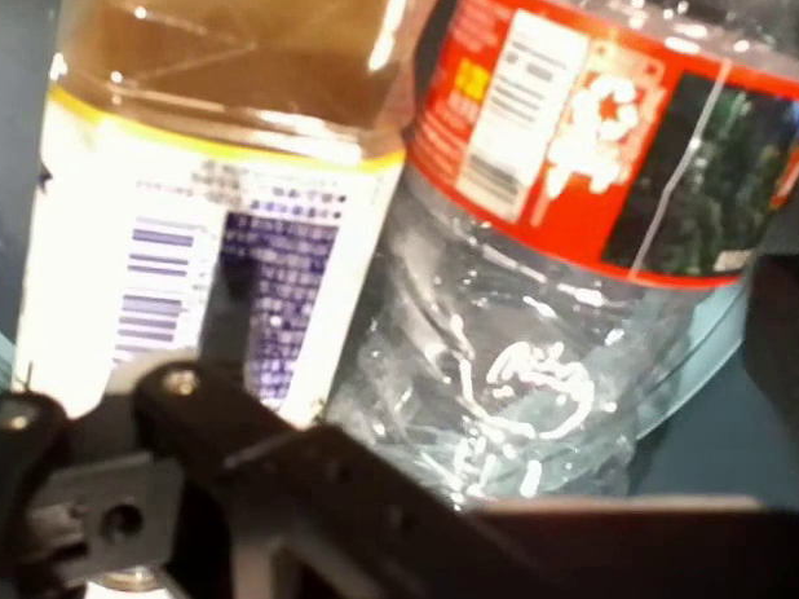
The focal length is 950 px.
Q: To place a cup beside the red label seen at 617,144 on the side away from the white label seen at 173,215, should it go right or left of the red label seen at 617,144 in the image?
A: Right.
Q: In the picture, if the red label seen at 617,144 slid a little to the left, would the sideways gap between the red label seen at 617,144 and the white label seen at 173,215 widen?
A: No.
